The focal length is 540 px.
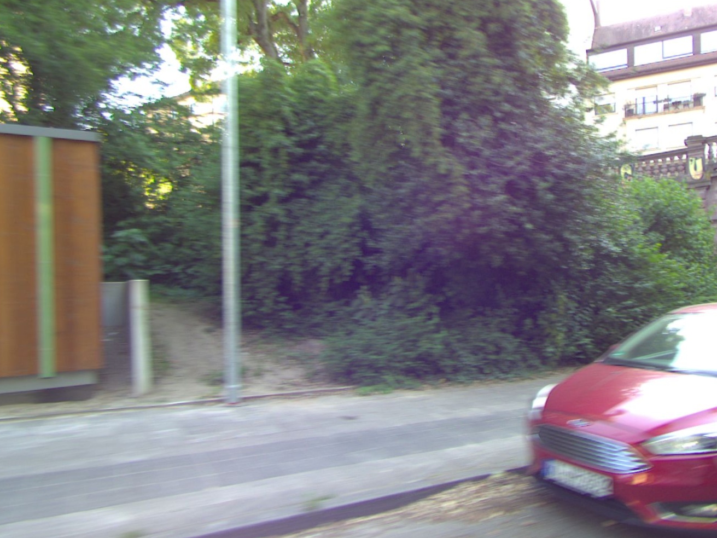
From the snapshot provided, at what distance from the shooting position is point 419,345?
319 inches

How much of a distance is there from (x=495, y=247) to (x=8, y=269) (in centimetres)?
637

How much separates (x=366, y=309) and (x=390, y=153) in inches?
96.7

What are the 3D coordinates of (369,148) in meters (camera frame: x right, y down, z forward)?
(0.19, -1.84, 8.66)

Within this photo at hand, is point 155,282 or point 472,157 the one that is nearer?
point 472,157

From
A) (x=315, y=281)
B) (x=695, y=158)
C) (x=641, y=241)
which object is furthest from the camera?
(x=695, y=158)

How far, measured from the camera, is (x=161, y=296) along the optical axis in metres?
11.0

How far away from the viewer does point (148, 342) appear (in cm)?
829

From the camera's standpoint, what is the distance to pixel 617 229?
10.9 meters

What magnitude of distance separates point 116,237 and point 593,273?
11149 mm

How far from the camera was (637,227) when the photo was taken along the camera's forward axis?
41.8ft

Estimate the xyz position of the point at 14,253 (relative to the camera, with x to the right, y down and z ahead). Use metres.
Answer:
(-3.85, -0.16, 6.46)

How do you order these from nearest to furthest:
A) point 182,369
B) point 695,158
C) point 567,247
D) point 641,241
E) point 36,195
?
point 36,195
point 182,369
point 567,247
point 641,241
point 695,158

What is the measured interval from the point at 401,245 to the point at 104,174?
27.6ft

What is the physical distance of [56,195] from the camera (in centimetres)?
661

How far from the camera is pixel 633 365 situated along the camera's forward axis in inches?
150

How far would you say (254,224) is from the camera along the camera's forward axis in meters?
9.21

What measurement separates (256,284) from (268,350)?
1.38 meters

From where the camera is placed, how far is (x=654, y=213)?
12117 millimetres

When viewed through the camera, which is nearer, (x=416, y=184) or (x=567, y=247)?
(x=416, y=184)

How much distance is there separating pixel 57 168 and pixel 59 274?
1190 mm

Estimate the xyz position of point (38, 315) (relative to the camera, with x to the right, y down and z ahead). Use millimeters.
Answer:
(-3598, 511, 6450)
